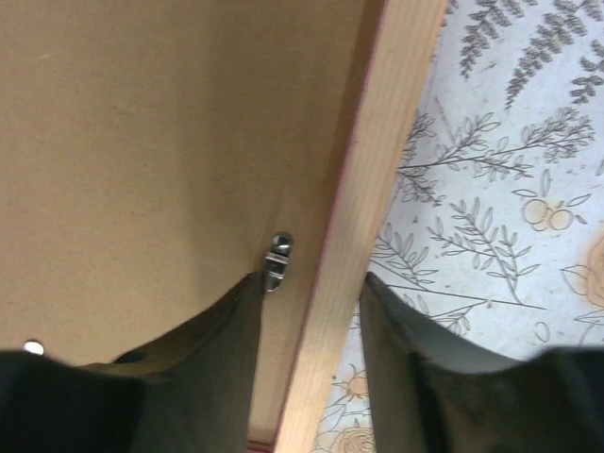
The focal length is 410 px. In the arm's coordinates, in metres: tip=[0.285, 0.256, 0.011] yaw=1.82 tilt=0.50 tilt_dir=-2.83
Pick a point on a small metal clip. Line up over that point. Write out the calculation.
Small metal clip: at (276, 263)
Spot straight below the gripper: (309, 281)
Gap right in the image ≈ -0.014 m
Gap up in the image ≈ 0.003 m
Image right, in the arm's axes = (cos(yaw), sin(yaw)) = (cos(1.82), sin(1.82)) = (-0.247, 0.969)
Image up, in the arm's axes = (-sin(yaw), cos(yaw)) = (-0.969, -0.247)
Move = gap right · image right + gap up · image up = -0.014 · (-0.247, 0.969) + 0.003 · (-0.969, -0.247) = (0.001, -0.014) m
New position = tip + move = (0.285, 0.256) + (0.001, -0.014) = (0.286, 0.242) m
Distance to move = √(0.001² + (-0.014)²) = 0.014 m
Already lined up (within 0.02 m)? 0.014 < 0.02, so yes
